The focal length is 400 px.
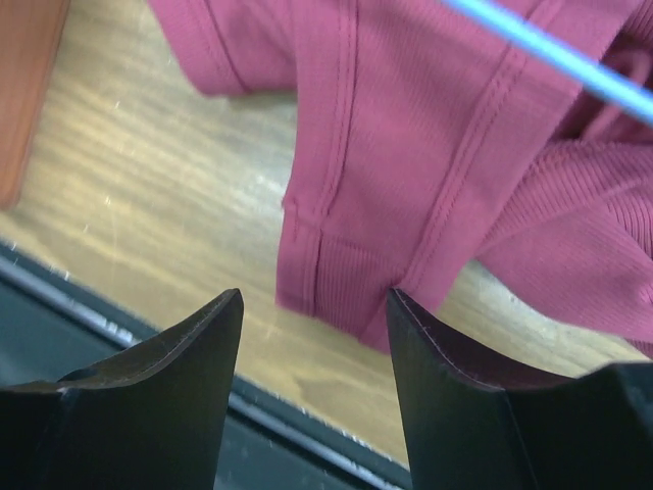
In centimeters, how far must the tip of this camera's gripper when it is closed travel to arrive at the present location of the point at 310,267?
1.9

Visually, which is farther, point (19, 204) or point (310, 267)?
point (19, 204)

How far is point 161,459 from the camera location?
0.078 m

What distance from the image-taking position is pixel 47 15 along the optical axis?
17.3 cm

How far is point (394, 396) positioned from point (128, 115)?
0.607 feet

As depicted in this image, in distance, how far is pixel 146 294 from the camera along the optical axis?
0.210 metres

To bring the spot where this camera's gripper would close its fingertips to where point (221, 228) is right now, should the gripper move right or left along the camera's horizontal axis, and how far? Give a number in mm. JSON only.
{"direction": "left", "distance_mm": 45}

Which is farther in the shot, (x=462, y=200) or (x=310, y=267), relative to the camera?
(x=310, y=267)

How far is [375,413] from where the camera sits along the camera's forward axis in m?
0.200

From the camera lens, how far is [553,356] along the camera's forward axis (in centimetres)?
17.3

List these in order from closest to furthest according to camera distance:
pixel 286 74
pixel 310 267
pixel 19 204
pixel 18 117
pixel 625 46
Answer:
1. pixel 625 46
2. pixel 286 74
3. pixel 310 267
4. pixel 18 117
5. pixel 19 204

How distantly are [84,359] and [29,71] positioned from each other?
156 mm

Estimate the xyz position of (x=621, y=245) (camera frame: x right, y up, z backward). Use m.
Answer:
(0.089, 0.001, -0.120)

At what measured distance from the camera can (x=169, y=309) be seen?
0.210 meters

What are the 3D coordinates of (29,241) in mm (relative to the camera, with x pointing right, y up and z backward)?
(-166, 3, -218)

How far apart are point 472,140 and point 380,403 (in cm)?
13.5

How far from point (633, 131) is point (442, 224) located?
62mm

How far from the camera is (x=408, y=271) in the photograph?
15.4 centimetres

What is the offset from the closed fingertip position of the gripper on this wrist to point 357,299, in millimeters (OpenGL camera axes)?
(18, -2, -18)

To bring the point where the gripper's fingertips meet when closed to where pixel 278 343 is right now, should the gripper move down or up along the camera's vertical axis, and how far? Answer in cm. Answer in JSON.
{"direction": "down", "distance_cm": 2.9}

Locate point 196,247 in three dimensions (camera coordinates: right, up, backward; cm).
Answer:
(-6.5, 0.0, -19.7)

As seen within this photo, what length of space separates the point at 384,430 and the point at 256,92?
17.2 centimetres

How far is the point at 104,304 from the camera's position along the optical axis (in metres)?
0.222

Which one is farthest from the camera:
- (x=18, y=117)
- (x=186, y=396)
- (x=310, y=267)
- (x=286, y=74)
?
(x=18, y=117)

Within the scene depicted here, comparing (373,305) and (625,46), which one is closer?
(625,46)

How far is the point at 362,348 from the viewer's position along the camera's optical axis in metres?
0.192

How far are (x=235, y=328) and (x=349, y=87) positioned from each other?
0.289 feet
